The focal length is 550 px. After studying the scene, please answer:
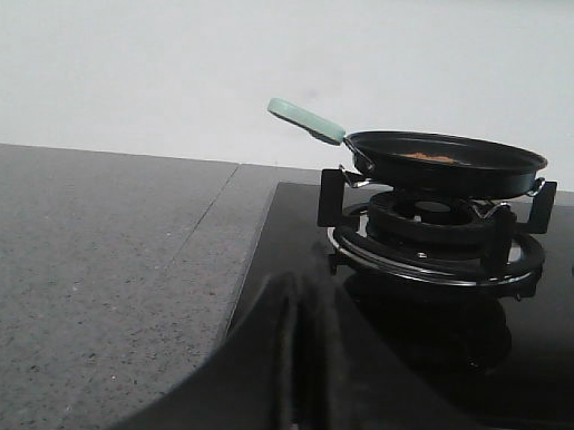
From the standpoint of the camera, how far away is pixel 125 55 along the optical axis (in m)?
0.71

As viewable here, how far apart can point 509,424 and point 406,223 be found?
0.19m

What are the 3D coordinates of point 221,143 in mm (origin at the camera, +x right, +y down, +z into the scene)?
(-89, -97, 739)

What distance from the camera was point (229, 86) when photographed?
0.71 meters

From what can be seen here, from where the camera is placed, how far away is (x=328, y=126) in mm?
404

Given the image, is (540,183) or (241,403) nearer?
(241,403)

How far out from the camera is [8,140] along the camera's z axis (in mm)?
756

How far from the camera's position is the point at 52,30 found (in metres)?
0.70

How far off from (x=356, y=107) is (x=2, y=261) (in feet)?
1.50

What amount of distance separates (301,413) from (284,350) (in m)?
0.01

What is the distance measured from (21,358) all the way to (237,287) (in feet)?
0.46

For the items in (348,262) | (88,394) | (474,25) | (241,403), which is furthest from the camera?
(474,25)

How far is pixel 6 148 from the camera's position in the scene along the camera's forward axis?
0.74 metres

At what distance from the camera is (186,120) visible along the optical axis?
2.402 ft

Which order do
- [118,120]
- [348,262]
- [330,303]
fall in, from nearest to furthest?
[330,303], [348,262], [118,120]

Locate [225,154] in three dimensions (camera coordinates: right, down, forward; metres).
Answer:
(-0.083, -0.083, 0.744)

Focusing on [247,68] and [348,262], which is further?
[247,68]

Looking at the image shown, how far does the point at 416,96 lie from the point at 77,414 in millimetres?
570

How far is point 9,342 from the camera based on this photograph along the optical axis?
1.016 feet

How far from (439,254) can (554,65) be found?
1.326 ft

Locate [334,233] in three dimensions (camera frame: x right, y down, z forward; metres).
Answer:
(0.040, 0.015, 0.461)

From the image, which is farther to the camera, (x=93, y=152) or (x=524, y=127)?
(x=93, y=152)

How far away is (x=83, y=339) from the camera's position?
0.32 m
